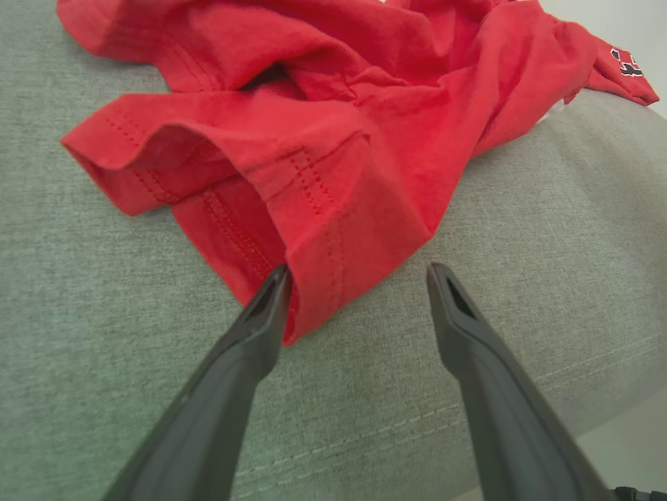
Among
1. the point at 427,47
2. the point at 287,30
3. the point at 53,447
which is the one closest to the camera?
the point at 53,447

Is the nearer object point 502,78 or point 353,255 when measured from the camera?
point 353,255

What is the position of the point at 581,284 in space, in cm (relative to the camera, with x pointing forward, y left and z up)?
(16.4, -12.6, -1.7)

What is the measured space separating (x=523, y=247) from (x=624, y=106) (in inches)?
13.74

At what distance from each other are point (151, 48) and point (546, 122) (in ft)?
0.868

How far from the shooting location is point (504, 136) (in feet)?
0.558

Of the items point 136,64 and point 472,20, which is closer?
point 136,64

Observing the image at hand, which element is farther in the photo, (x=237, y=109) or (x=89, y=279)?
(x=237, y=109)

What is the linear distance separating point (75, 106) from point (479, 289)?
18.4 cm

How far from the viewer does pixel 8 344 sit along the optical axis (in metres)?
0.092

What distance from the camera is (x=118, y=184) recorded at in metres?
0.111

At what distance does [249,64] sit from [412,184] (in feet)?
0.276

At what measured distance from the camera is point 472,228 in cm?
15.8

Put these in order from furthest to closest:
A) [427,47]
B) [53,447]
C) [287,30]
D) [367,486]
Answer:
[427,47], [287,30], [367,486], [53,447]

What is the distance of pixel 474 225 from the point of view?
160 mm

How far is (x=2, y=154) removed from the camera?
0.387 ft

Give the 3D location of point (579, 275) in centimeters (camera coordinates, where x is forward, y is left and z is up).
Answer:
(16.6, -12.7, -1.3)

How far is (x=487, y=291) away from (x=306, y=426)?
92 mm

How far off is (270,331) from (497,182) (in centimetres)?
15.7

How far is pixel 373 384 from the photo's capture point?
0.119 meters

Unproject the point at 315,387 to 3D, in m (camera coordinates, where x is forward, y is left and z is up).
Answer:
(0.113, 0.006, -0.045)

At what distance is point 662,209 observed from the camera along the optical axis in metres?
0.223

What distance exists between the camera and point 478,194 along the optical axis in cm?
17.3
